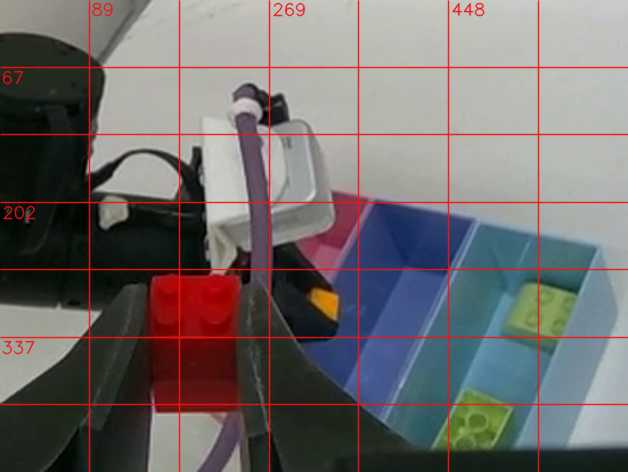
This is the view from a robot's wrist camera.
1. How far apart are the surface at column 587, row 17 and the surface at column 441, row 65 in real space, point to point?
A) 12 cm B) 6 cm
A
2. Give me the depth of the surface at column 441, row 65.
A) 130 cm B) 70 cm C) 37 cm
B
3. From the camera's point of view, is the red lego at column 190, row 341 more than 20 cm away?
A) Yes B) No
B
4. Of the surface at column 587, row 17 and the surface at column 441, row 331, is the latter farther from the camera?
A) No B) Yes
A
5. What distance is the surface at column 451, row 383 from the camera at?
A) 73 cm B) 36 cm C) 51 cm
C
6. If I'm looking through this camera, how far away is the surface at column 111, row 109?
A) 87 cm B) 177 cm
A
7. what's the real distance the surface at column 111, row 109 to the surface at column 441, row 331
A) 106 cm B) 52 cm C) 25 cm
B
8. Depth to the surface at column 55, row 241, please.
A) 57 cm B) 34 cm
B
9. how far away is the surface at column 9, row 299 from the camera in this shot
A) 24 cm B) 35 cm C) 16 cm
B
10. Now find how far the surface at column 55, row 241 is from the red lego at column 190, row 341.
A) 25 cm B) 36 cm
A
